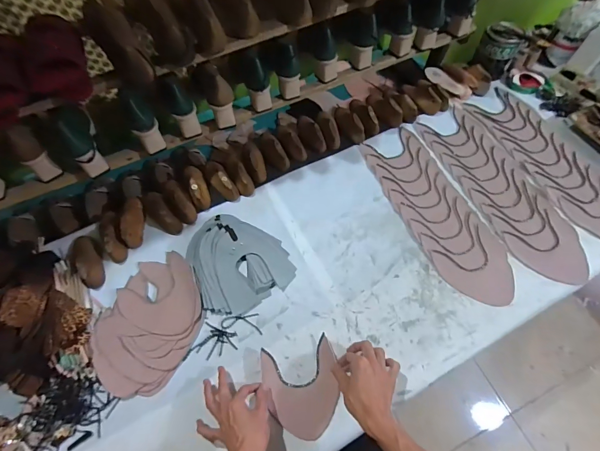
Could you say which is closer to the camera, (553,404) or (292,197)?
(292,197)

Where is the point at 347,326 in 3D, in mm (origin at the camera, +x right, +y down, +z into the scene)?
(99, 212, 683)

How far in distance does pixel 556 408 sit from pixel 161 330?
1517mm

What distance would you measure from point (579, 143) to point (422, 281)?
620mm

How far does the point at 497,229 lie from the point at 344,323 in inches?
17.15

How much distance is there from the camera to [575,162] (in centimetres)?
85.9

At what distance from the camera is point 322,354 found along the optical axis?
64.7 cm

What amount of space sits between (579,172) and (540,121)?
7.12 inches

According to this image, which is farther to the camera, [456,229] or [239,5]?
[456,229]

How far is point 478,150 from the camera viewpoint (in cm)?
88.5

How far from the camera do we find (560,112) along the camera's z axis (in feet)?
3.165

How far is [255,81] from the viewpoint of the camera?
0.765 metres

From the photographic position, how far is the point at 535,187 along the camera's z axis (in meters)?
0.821

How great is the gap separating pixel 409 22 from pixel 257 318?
84.4 cm

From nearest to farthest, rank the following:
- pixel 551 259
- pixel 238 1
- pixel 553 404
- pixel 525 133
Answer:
pixel 238 1
pixel 551 259
pixel 525 133
pixel 553 404

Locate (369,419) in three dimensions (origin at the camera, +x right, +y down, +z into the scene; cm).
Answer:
(10.4, 28.8, 48.6)

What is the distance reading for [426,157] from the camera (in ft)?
2.892

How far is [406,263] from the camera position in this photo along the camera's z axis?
2.442 feet

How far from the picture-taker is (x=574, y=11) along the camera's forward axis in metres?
0.928

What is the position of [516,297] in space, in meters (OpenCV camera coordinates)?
(0.465, 0.154, 0.700)

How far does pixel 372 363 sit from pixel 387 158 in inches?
21.30

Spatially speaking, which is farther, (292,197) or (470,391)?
(470,391)

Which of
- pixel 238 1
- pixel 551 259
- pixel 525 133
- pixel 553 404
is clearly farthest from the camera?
pixel 553 404
